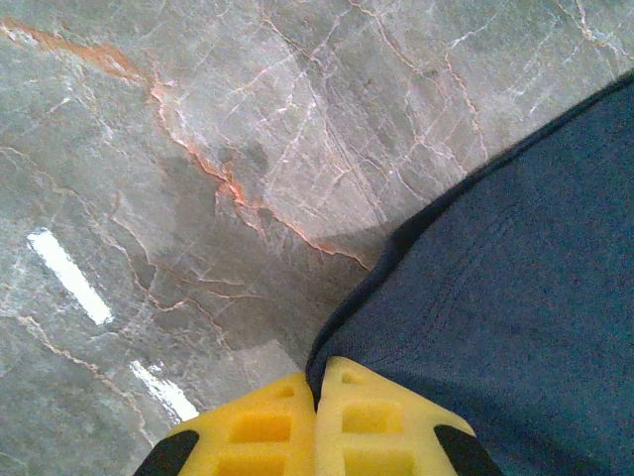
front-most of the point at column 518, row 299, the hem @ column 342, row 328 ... hem @ column 342, row 328
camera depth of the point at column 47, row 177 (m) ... 0.111
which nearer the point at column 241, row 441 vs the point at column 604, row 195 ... point at column 241, row 441
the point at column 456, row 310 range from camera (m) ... 0.145
